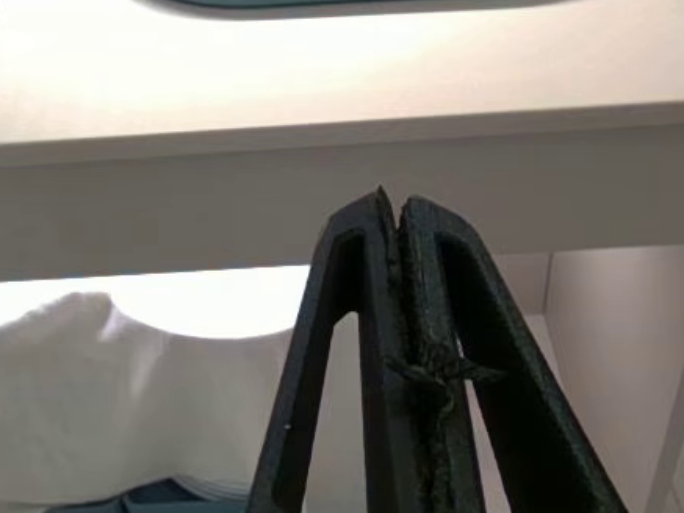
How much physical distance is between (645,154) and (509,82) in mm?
81

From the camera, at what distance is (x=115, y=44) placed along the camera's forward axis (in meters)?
0.587

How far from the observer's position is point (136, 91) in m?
0.550

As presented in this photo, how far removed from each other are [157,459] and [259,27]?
40.2 centimetres

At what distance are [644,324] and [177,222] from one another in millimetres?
370

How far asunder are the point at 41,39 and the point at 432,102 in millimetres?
239

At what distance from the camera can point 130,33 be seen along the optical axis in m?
0.597

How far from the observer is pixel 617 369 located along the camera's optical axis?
81.9 cm

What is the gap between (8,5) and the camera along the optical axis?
0.628 metres

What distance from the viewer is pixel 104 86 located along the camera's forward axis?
55.4 centimetres

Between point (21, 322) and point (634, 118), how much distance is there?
1.613 ft

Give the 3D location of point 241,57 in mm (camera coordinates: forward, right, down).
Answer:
(573, -57, -112)

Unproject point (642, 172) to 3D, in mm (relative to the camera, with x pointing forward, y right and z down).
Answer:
(551, 160, -45)

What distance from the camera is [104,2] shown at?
0.628 meters

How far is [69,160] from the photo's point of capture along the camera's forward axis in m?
0.524

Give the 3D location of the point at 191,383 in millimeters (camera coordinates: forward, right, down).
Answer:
(779, -117, 99)

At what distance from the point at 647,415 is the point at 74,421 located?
0.445 metres

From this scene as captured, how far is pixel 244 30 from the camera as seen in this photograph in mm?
595
